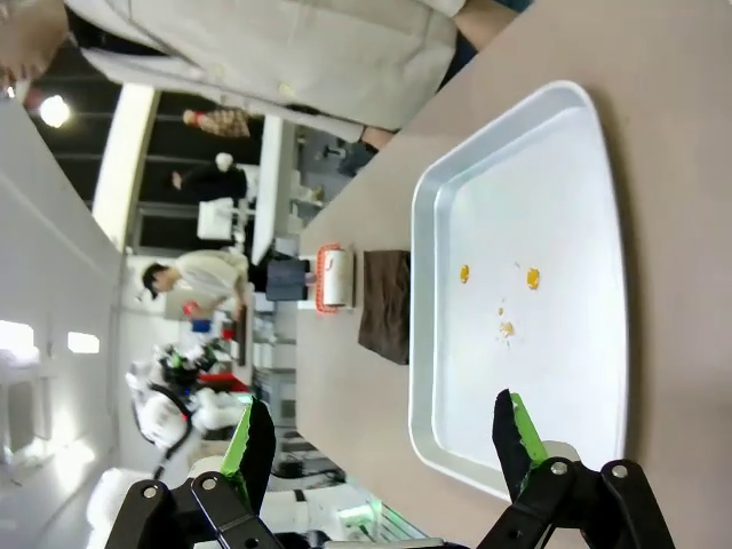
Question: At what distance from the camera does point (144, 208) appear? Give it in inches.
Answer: 202.0 in

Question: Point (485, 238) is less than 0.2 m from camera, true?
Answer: No

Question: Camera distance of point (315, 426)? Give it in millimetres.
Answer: 1002 mm

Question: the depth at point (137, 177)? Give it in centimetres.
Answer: 495.9 cm

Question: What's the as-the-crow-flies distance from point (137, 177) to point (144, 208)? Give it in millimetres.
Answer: 442 mm

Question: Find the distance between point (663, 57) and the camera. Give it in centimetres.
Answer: 21.8 cm

